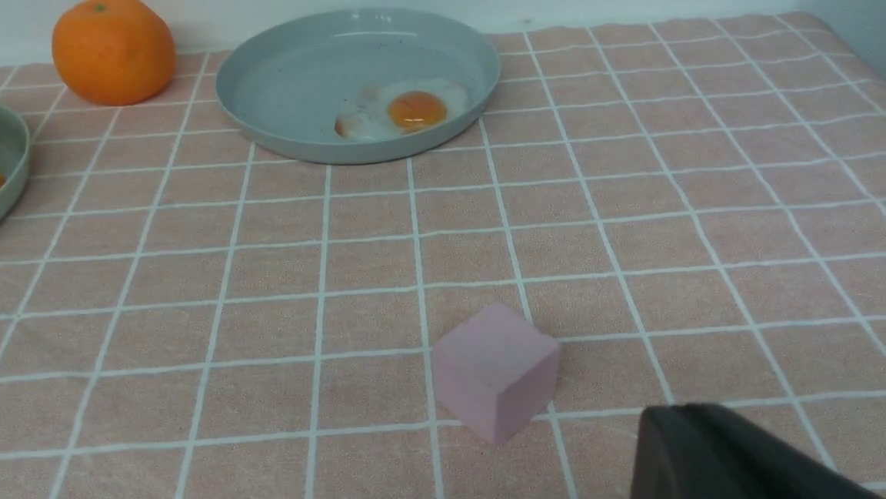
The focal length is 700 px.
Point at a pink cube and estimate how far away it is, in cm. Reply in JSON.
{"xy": [494, 359], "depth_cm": 25.4}
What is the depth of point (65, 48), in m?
0.45
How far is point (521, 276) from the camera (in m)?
0.34
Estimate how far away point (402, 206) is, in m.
0.38
